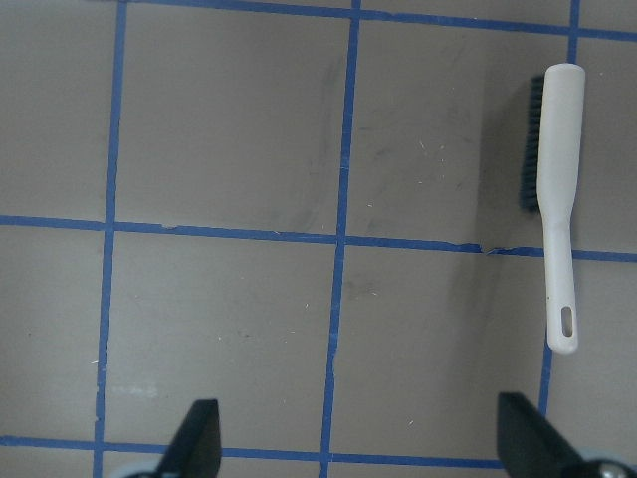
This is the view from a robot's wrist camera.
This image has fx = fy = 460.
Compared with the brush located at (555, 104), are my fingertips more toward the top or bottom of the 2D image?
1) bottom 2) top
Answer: 1) bottom
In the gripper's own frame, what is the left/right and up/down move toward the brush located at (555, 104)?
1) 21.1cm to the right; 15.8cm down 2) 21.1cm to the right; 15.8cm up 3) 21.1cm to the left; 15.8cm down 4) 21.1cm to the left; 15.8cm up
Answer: 2) 21.1cm to the right; 15.8cm up
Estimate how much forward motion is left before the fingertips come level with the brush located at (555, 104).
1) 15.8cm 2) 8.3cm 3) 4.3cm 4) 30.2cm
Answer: 4) 30.2cm
